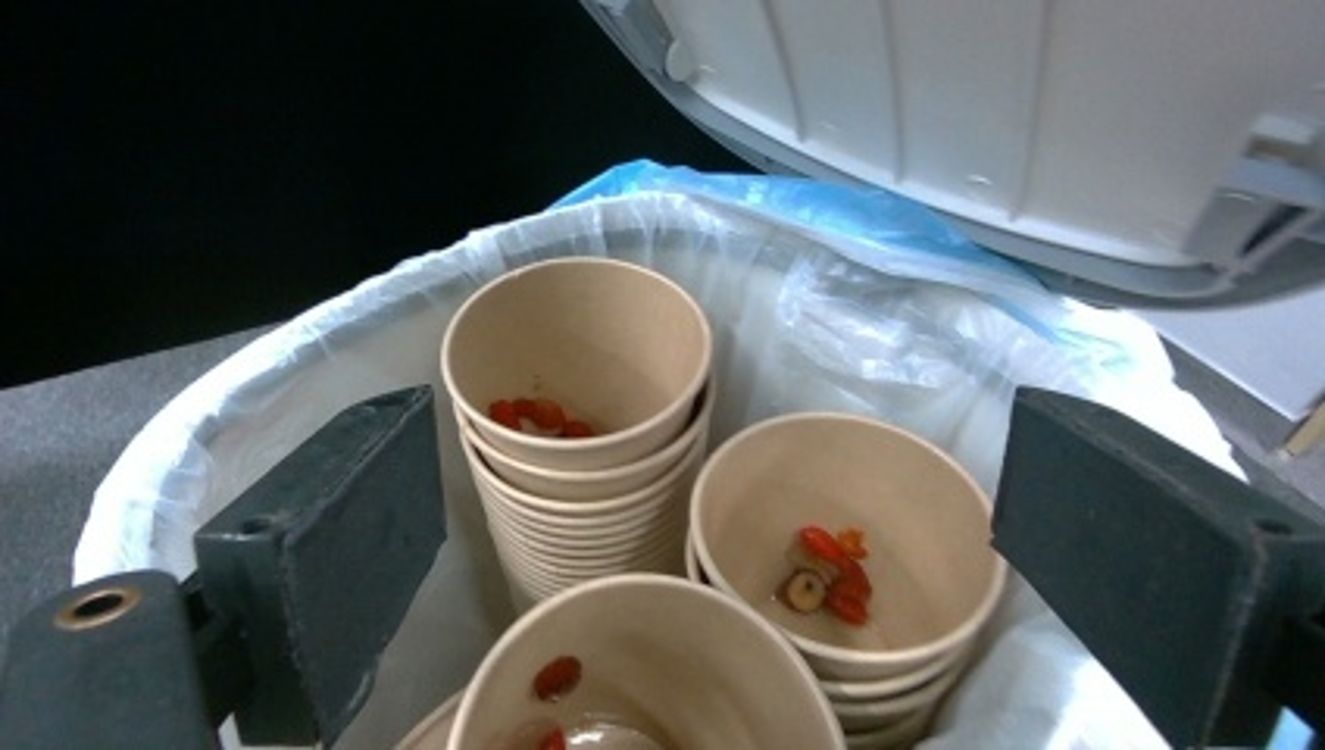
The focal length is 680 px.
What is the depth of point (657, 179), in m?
0.239
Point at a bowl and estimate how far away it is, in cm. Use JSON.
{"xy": [682, 676], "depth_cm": 16.2}
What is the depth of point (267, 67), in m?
0.921
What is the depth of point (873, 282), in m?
0.198
